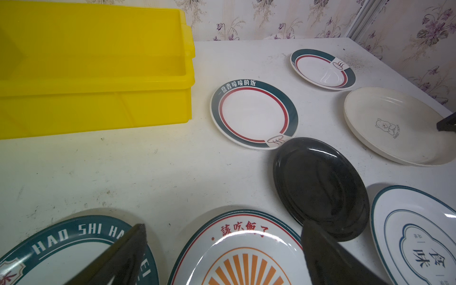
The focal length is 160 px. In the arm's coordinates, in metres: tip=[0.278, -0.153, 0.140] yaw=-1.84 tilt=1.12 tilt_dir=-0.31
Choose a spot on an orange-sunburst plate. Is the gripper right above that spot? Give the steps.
Orange-sunburst plate: pixel (244, 259)
Going straight down, the gripper lands at: (214, 252)
Offset right in the picture ≈ 0.036 m
Offset up in the picture ≈ -0.006 m
Picture right, in the arm's axes = (cos(yaw), sin(yaw)) = (cos(-1.84), sin(-1.84)) = (-0.266, -0.964)
Picture up, in the arm's axes = (-sin(yaw), cos(yaw)) = (0.964, -0.266)
Move = offset right · picture right + offset up · picture up = 0.036 · (-0.266, -0.964) + (-0.006) · (0.964, -0.266) = (-0.015, -0.033) m
Target = tip + move = (0.278, -0.153) + (-0.015, -0.033) = (0.263, -0.186) m
Distance to move = √((-0.015)² + (-0.033)²) = 0.036 m
Lined up (within 0.02 m)? 0.036 ≥ 0.02, so no
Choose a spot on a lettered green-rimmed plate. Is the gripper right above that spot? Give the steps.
Lettered green-rimmed plate: pixel (62, 246)
Going straight down, the gripper lands at: (214, 252)
Offset right in the picture ≈ -0.170 m
Offset up in the picture ≈ 0.005 m
Picture right, in the arm's axes = (cos(yaw), sin(yaw)) = (cos(-1.84), sin(-1.84)) = (-0.266, -0.964)
Picture up, in the arm's axes = (-sin(yaw), cos(yaw)) = (0.964, -0.266)
Move = offset right · picture right + offset up · picture up = -0.170 · (-0.266, -0.964) + 0.005 · (0.964, -0.266) = (0.050, 0.163) m
Target = tip + move = (0.278, -0.153) + (0.050, 0.163) = (0.328, 0.010) m
Distance to move = √(0.050² + 0.163²) = 0.170 m
Lined up (within 0.02 m)? 0.170 ≥ 0.02, so no
